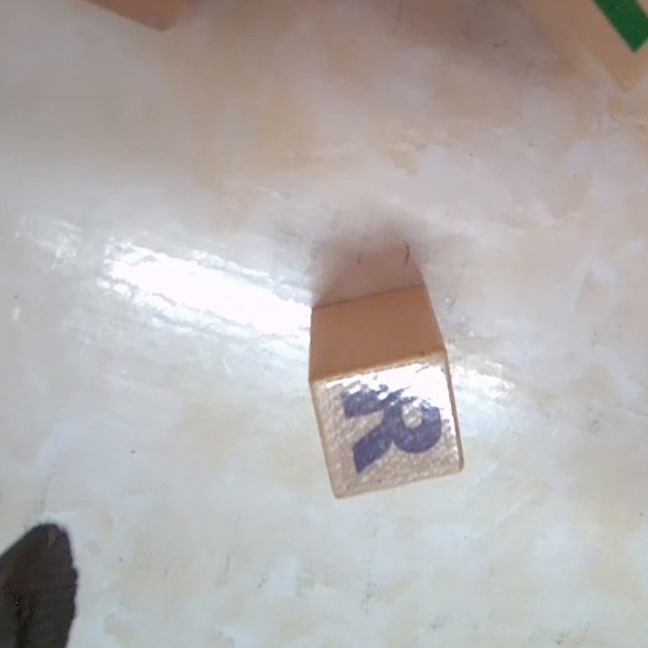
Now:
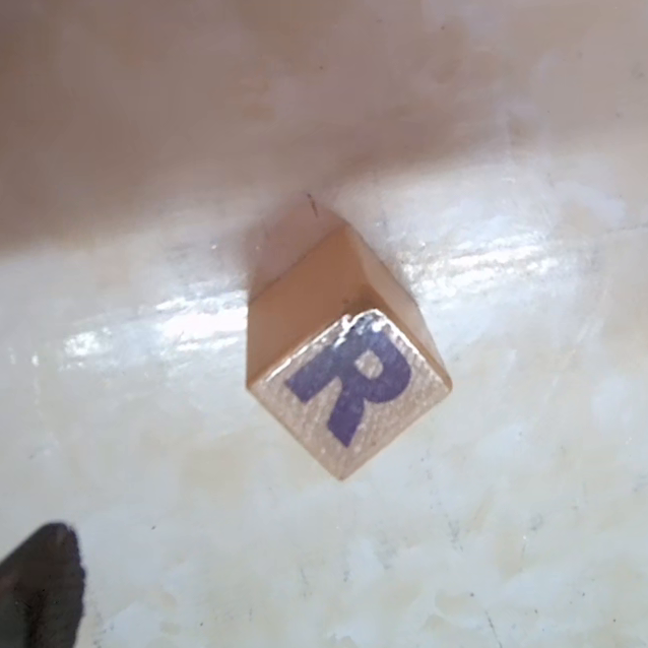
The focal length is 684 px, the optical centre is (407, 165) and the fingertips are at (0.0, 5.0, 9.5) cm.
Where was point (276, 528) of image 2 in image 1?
[228, 509]
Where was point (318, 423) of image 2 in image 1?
[347, 440]
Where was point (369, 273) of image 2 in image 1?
[441, 339]
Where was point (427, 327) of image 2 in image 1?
[447, 405]
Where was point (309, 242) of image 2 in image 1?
[389, 284]
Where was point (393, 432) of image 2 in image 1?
[399, 480]
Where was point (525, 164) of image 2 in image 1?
[582, 315]
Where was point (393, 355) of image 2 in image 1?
[433, 417]
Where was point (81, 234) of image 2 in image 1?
[220, 179]
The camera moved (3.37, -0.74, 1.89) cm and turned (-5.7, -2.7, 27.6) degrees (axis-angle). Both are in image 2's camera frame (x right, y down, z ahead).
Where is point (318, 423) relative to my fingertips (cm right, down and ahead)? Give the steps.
In image 1: (347, 440)
Lens distortion: small
Corrected for the turn = (347, 440) rotated by (5.7, 2.7, -27.6) degrees = (494, 356)
Shift in x = 494 − 318 = 176 px
Pixels from centre = 494 − 407 = 87 px
Depth = (focal length × move right − pixels from centre × move ahead) ÷ shift = (684 × 3.37 − 87 × 1.89) ÷ 176 = (2305.08 − 164.43) ÷ 176 = 2140.65 ÷ 176 = 12.2 cm
Right of the camera ≈ -1.6 cm
Down from the camera ≈ 4.3 cm
From the fingertips = (right, down, depth) − fingertips = (-1.6, 4.3, 12.2) − (0.0, 5.0, 9.5) = (-1.6, -0.7, 2.7) cm
Would the fingertips close on that exact spot? no
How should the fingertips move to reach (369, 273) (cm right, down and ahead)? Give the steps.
In image 1: (441, 339)
Lens distortion: small
Corrected for the turn = (441, 339) rotated by (5.7, 2.7, -27.6) degrees = (531, 229)
Shift in x = 531 − 369 = 162 px
Pixels from centre = 531 − 407 = 124 px
Depth = (focal length × move right − pixels from centre × move ahead) ÷ shift = (684 × 3.37 − 124 × 1.89) ÷ 162 = (2305.08 − 234.36) ÷ 162 = 2070.72 ÷ 162 = 12.8 cm
Right of the camera = (x − centre x) × depth ÷ focal length = (369 − 407) × 12.8 ÷ 684 = -0.7 cm
Down from the camera = (y − centre y) × depth ÷ focal length = (273 − 165) × 12.8 ÷ 684 = 2.0 cm
From the fingertips = (right, down, depth) − fingertips = (-0.7, 2.0, 12.8) − (0.0, 5.0, 9.5) = (-0.7, -3.0, 3.3) cm
Would the fingertips close on that exact spot? no
